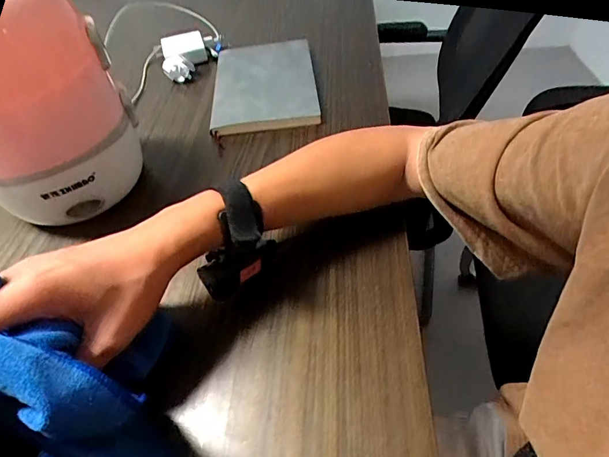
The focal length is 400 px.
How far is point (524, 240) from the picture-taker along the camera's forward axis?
29.6cm

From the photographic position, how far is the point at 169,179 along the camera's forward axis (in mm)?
506

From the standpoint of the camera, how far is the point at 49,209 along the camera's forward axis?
403mm

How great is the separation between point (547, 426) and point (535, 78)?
55.9 cm

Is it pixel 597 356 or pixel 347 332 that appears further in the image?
pixel 347 332

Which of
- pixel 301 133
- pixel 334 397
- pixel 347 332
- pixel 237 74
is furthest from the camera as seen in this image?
pixel 237 74

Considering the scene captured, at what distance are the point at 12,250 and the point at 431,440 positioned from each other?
43.7 cm

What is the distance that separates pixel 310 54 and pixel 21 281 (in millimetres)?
507

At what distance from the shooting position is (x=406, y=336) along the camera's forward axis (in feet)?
1.078

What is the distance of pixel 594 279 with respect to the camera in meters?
0.234

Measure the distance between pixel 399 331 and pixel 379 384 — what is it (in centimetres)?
4.7

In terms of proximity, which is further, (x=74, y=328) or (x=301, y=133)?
(x=301, y=133)

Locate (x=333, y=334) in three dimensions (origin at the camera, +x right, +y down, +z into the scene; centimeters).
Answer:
(2.4, 8.8, 33.5)

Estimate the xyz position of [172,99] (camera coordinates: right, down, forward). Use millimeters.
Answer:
(-203, -198, 620)

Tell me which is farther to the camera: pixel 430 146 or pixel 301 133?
pixel 301 133

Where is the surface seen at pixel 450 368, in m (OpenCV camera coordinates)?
(0.522, 0.502, 1.447)

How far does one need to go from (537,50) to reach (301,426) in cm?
59.2

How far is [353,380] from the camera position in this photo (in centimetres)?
31.1

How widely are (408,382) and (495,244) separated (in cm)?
14.3

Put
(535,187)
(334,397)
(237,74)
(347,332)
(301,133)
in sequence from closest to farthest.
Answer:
(535,187)
(334,397)
(347,332)
(301,133)
(237,74)

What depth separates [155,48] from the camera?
653mm

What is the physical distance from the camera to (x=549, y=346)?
307mm

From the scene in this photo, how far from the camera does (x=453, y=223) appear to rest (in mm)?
337
